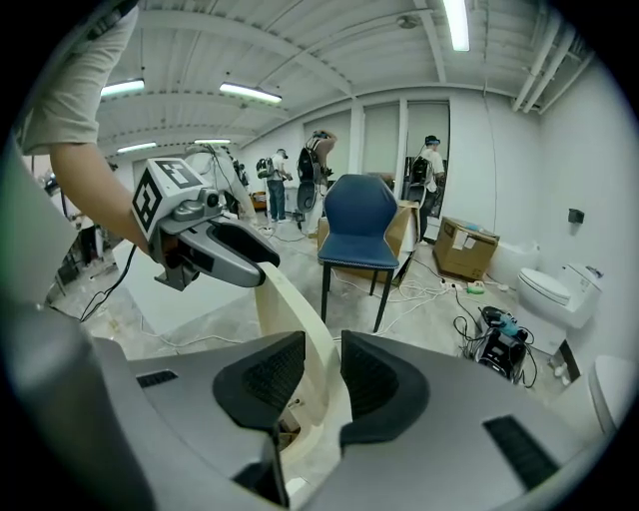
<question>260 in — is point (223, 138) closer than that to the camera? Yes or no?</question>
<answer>yes</answer>
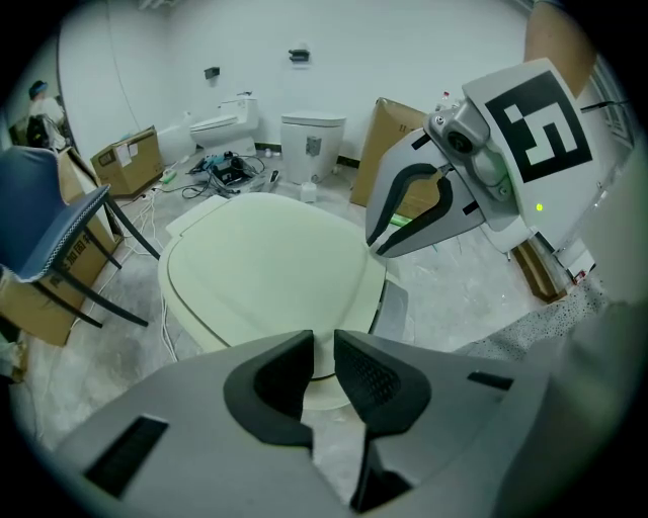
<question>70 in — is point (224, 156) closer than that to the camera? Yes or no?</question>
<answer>yes</answer>
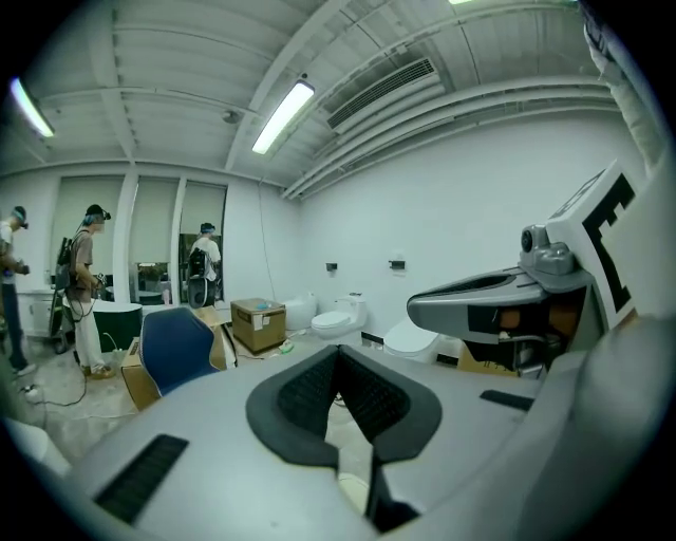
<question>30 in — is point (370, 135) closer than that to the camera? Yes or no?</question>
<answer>no</answer>
